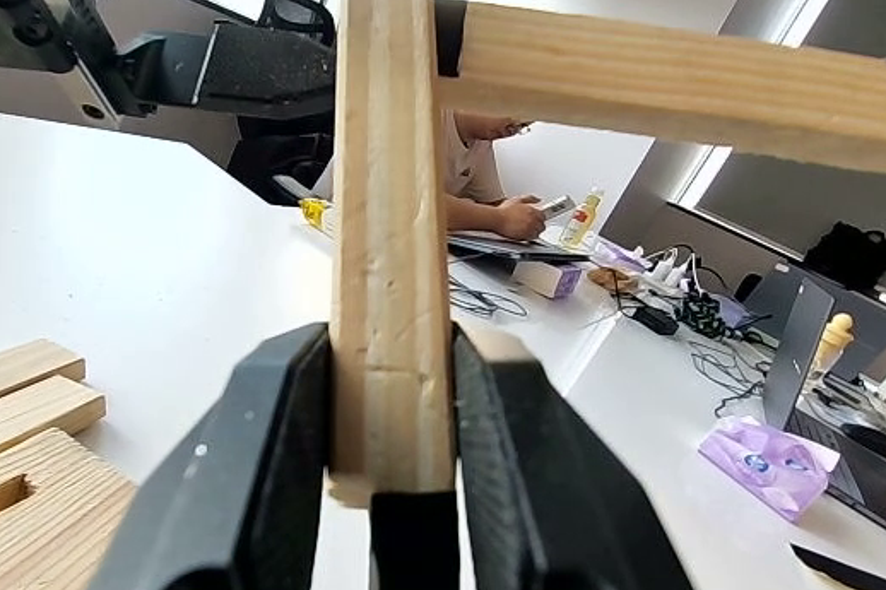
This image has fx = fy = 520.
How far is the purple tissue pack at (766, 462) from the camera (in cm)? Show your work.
Actual size: about 8.0 cm
Edge pixels: (747, 488), (788, 433)
Apparent size = sqrt((788 - 747)^2 + (488 - 433)^2) = 69 px
Distance = focal length * actual size / apparent size = 520 * 8.0 / 69 = 60.3 cm
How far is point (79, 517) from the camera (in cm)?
25.0
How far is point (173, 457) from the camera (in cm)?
6.4
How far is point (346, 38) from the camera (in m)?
0.111
